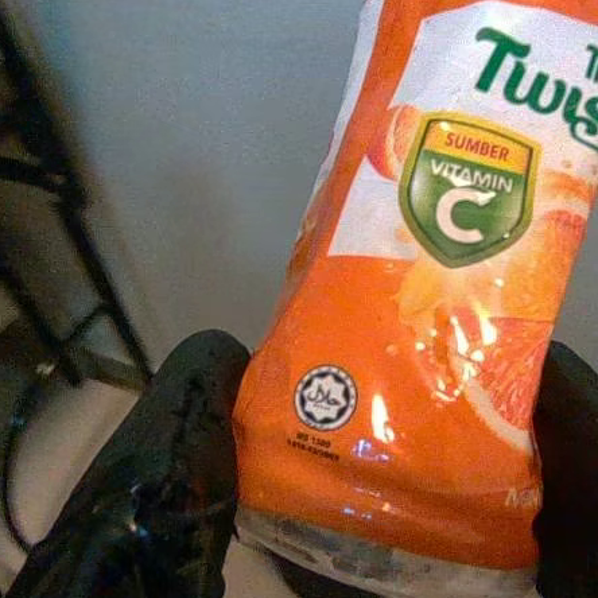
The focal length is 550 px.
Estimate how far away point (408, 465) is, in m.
0.068
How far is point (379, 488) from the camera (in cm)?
6.9
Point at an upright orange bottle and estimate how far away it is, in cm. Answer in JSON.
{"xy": [435, 301], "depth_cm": 7.3}
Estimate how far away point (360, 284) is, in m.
0.075
